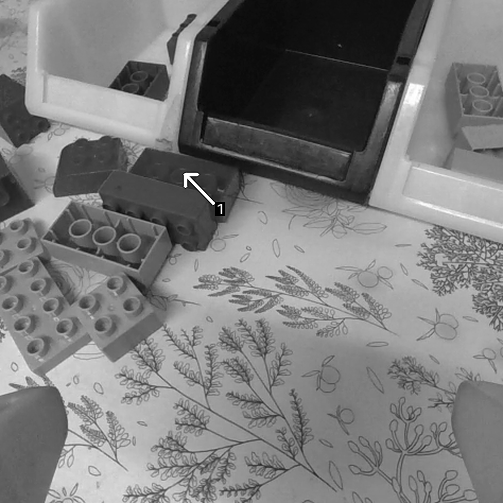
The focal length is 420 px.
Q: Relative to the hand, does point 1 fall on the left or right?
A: left
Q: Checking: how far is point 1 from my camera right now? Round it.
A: 25 centimetres
